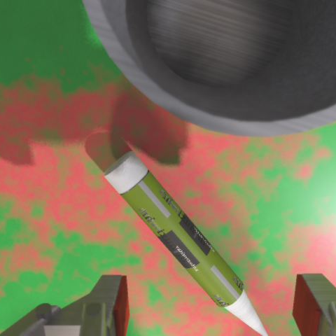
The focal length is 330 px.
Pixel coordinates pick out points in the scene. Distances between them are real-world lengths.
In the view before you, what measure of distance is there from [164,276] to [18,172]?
0.100 m

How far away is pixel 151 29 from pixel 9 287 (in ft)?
0.556

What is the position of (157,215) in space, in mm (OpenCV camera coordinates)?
(-5, 23, 162)

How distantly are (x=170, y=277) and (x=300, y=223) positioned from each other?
0.080m

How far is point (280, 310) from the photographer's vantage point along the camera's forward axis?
0.198m

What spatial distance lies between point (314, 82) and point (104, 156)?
114 millimetres

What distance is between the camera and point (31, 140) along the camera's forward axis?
0.570 feet

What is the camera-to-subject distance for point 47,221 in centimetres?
18.7

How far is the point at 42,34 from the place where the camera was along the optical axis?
0.517ft

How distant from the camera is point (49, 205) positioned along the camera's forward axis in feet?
0.605

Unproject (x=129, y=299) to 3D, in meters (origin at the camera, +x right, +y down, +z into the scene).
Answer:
(-0.023, 0.079, 0.201)

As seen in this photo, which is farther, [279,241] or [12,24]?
[279,241]

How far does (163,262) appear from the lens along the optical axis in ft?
0.629

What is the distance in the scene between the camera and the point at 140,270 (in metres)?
0.194

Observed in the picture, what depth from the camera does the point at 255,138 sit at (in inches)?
6.59
